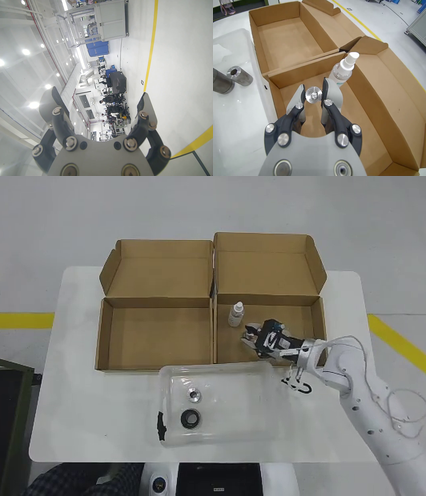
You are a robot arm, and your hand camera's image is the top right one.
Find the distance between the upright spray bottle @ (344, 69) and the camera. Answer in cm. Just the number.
14.0

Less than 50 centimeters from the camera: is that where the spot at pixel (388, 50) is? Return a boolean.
true

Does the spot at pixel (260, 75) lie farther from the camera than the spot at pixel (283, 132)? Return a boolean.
true

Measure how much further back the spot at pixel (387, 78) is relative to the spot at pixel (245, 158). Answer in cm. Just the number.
8.7

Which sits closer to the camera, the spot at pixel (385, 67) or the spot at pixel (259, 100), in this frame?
spot at pixel (259, 100)

